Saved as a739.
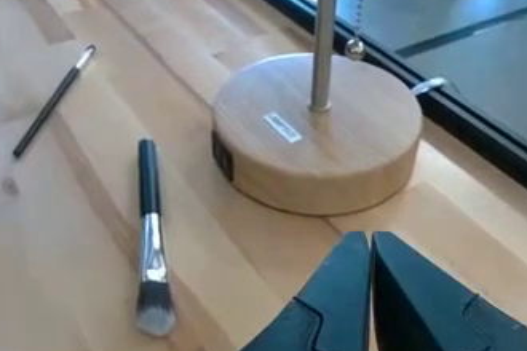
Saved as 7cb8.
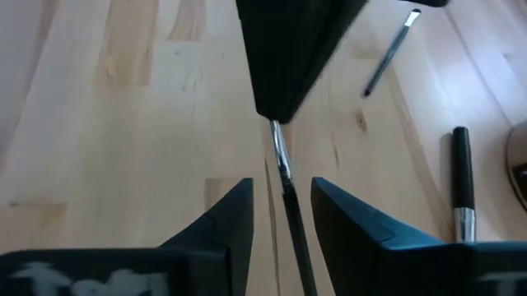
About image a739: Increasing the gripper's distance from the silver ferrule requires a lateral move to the right.
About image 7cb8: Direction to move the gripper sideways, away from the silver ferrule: left.
